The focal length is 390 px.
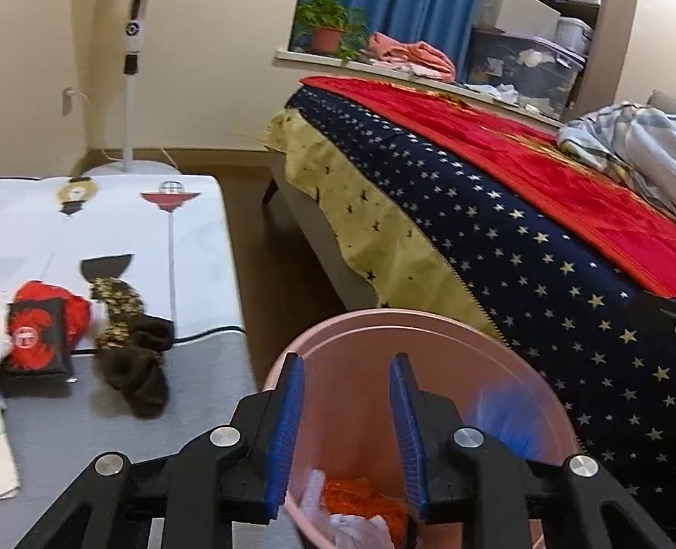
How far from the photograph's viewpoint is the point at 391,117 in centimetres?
58.3

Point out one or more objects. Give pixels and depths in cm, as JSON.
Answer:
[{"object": "red-black packet", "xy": [34, 340], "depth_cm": 20.0}, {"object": "table", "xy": [53, 485], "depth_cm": 15.0}, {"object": "pink bin", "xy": [348, 335], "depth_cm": 33.2}, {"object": "orange scrap", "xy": [367, 495], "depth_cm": 43.1}]

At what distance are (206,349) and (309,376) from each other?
0.293 ft

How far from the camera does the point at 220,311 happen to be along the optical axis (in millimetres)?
301

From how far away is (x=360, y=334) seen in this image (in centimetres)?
33.9

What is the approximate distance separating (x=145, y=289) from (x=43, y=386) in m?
0.128

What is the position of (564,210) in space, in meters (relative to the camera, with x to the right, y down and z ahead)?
(0.216, -0.060, 0.322)

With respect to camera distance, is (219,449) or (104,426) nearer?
(219,449)

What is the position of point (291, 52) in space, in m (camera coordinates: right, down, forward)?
(-0.190, -0.876, 1.350)

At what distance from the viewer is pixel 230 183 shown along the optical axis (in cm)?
143.6

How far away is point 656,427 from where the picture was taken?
191 mm

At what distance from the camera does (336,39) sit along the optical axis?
5.107ft

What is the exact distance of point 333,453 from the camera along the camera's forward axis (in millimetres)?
413

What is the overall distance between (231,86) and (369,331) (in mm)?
1347

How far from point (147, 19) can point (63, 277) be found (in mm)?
1262

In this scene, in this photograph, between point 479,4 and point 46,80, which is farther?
point 479,4

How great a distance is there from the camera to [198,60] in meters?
1.228

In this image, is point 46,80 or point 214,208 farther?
point 46,80
